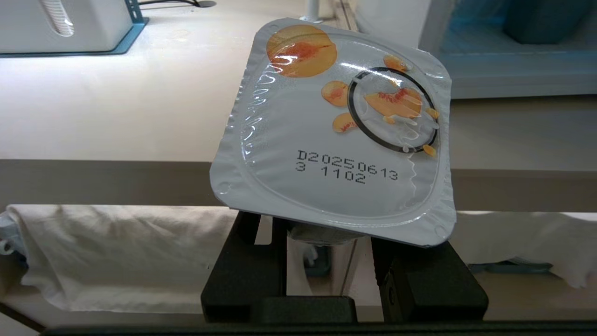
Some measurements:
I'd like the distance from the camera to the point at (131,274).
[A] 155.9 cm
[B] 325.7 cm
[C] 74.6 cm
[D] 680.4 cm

C

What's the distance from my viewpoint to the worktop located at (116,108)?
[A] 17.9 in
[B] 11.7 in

A

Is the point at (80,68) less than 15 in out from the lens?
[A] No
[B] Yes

A

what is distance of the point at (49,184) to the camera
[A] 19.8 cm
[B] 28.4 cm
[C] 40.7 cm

C

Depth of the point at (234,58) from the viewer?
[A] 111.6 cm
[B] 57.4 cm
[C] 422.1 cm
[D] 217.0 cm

B

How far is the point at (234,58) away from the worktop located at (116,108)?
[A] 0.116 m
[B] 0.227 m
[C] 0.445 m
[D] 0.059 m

B

